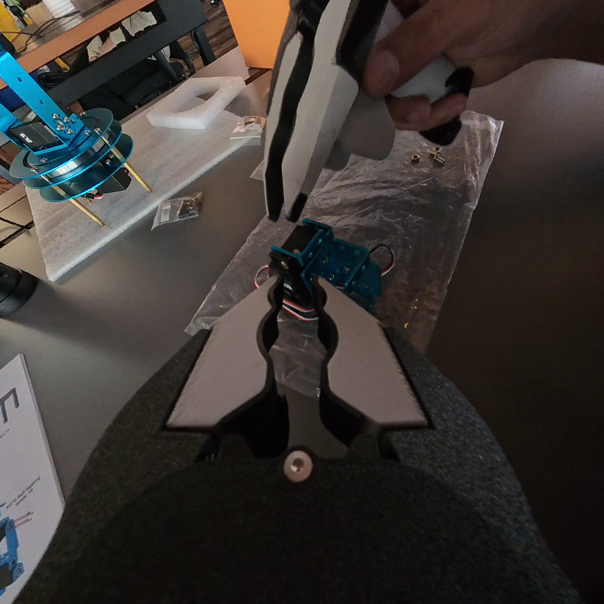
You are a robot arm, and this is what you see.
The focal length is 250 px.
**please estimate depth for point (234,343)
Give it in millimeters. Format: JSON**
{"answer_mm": 87}

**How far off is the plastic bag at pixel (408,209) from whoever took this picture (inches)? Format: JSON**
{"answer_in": 8.5}

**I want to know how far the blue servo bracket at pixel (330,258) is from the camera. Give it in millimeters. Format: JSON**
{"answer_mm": 156}

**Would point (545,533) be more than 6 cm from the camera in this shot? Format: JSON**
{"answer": true}

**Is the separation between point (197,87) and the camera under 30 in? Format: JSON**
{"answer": true}

